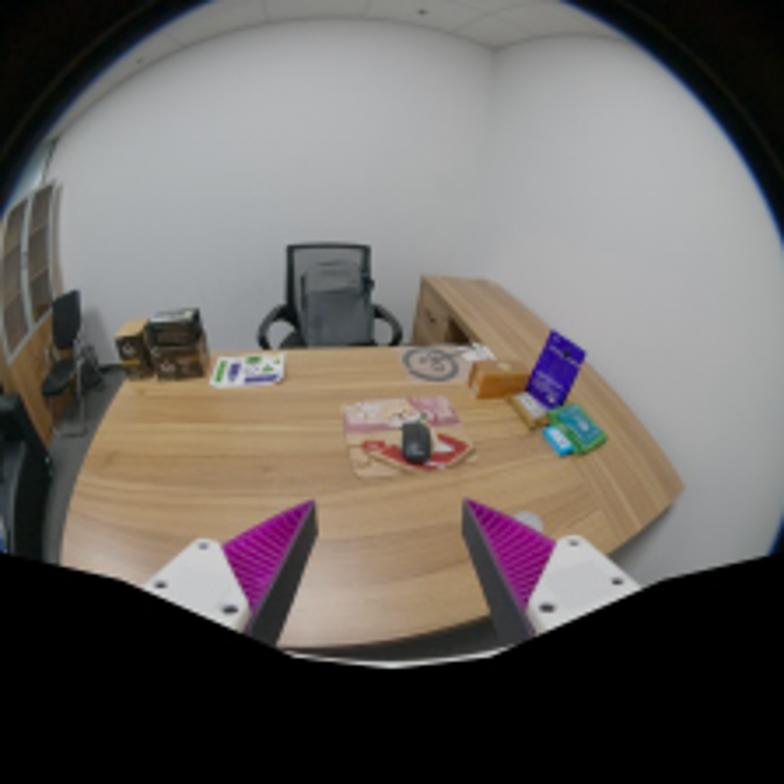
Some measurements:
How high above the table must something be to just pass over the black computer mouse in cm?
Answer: Its top is 2.9cm up.
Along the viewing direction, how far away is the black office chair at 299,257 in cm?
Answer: About 132.9cm.
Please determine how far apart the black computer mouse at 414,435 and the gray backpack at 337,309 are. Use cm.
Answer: Somewhere around 90.1cm.
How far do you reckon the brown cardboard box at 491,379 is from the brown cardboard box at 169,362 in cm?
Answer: ~81.9cm
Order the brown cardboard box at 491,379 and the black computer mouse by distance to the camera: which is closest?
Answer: The black computer mouse is nearer the lens.
